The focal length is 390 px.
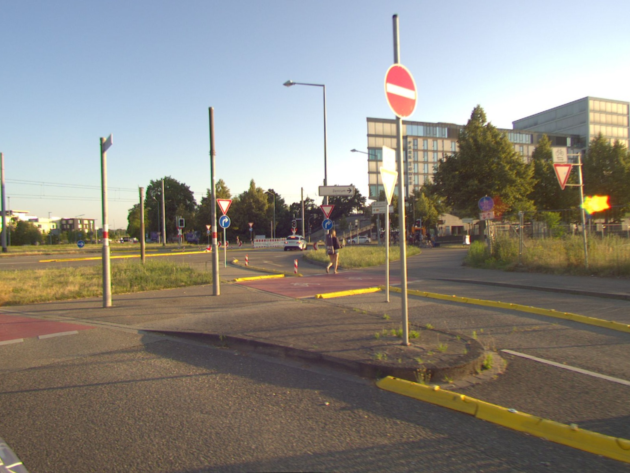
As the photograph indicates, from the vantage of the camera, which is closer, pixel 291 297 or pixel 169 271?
pixel 291 297

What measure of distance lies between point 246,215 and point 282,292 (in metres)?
68.6

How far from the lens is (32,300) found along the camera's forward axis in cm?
903

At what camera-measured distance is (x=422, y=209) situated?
7077 centimetres

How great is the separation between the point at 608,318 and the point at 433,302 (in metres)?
2.84

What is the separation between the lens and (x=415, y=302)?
27.5ft

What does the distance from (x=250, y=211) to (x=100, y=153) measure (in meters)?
69.4

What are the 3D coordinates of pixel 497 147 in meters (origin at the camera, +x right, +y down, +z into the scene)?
(19.23, -9.19, 42.73)

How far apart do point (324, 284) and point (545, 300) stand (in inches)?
221

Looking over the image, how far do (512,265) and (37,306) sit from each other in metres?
14.0

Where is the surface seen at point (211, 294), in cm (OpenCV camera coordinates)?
(-270, 146, 1006)

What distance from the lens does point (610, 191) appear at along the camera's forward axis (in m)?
52.6

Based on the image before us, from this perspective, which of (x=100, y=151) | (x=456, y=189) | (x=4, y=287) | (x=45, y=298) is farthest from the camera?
(x=456, y=189)

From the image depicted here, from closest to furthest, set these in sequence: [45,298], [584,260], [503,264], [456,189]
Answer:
[45,298]
[584,260]
[503,264]
[456,189]

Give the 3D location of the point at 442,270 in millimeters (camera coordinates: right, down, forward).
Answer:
(4964, 1290, 15703)

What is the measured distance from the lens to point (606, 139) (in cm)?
5242

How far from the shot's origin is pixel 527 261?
45.3 ft

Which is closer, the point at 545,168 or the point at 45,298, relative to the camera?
the point at 45,298

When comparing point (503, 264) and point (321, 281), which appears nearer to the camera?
point (321, 281)

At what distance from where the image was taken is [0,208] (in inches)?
1308

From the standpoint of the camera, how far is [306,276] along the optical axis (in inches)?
587

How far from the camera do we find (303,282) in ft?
40.6

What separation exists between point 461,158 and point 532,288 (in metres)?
34.3
